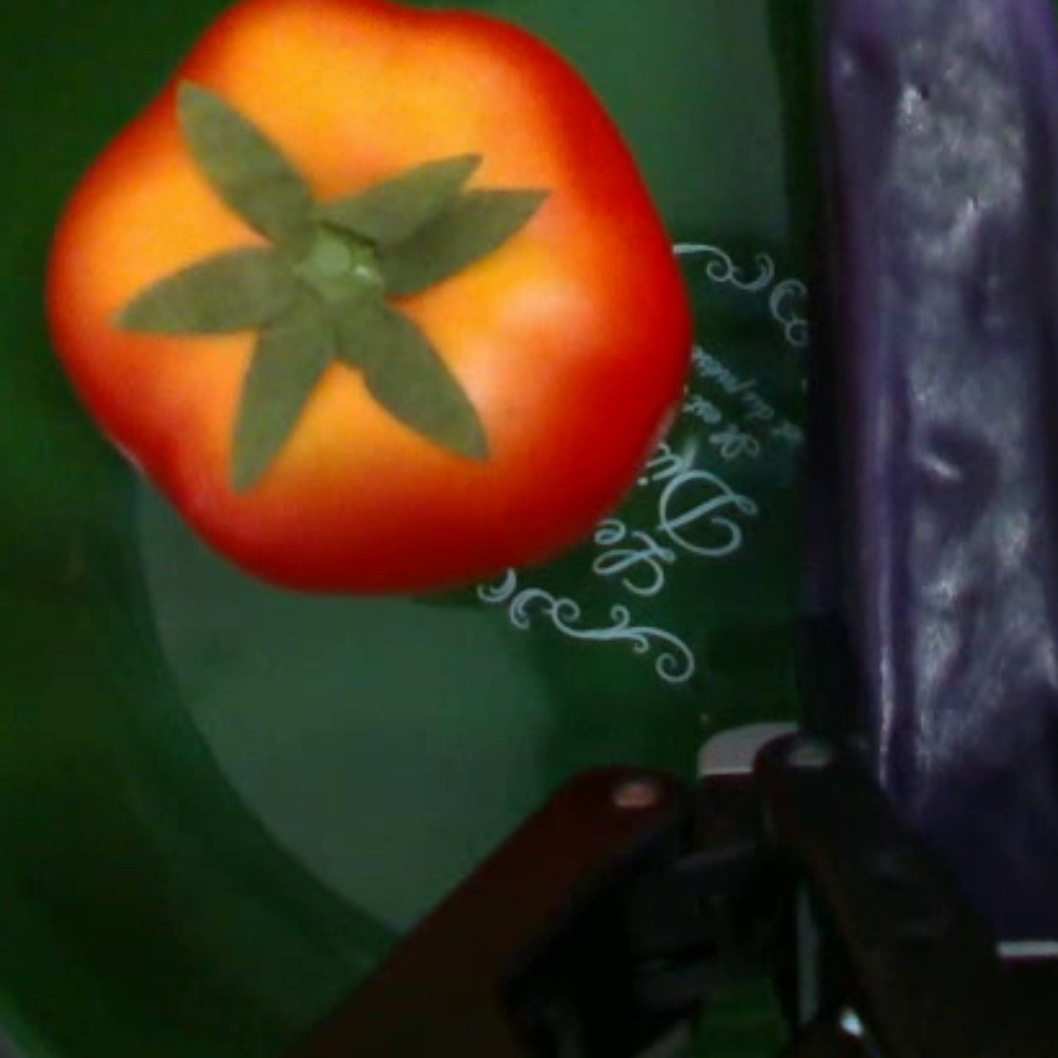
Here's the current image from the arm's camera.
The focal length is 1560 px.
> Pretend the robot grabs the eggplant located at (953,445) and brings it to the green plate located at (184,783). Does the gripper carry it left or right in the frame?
Left.
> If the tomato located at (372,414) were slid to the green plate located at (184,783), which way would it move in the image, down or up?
Down.
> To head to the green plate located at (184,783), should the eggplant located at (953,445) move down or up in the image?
Down.
